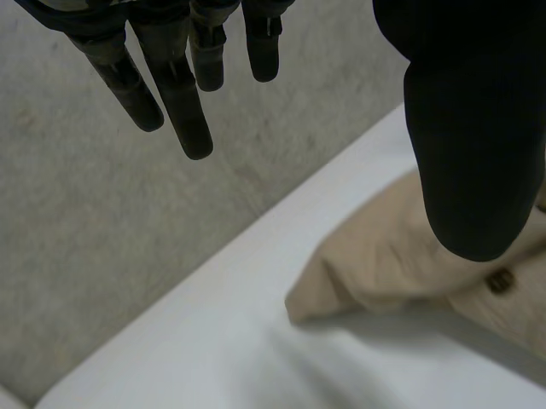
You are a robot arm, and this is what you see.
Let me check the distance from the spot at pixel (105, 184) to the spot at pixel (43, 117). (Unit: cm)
15 centimetres.
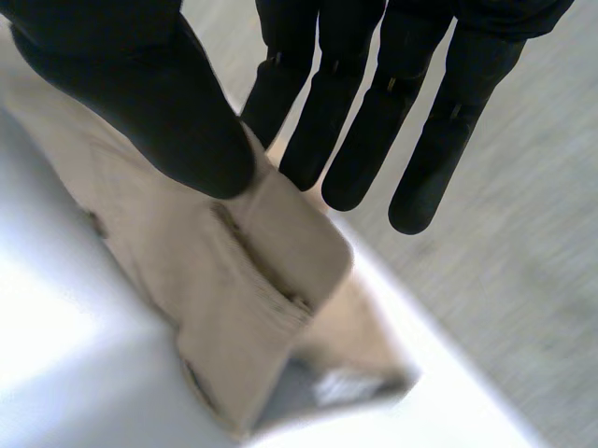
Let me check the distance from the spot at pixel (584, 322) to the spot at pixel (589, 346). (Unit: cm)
3 centimetres.
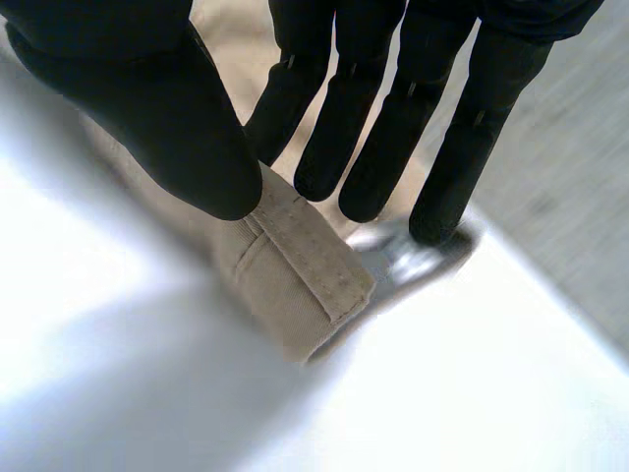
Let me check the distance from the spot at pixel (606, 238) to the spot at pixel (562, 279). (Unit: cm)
8 centimetres.
